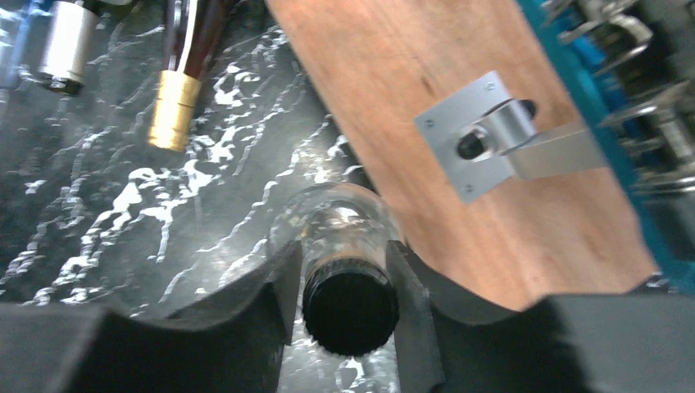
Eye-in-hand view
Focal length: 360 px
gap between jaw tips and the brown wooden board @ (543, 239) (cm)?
Around 29.3 cm to the brown wooden board @ (543, 239).
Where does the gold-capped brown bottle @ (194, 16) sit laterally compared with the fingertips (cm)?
Estimate: 12.2 cm to the left.
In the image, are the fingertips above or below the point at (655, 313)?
The fingertips appear above the point at (655, 313) in the image.
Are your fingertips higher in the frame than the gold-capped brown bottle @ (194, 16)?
No.
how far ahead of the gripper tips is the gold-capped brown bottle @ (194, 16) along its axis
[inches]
8.8 in more.
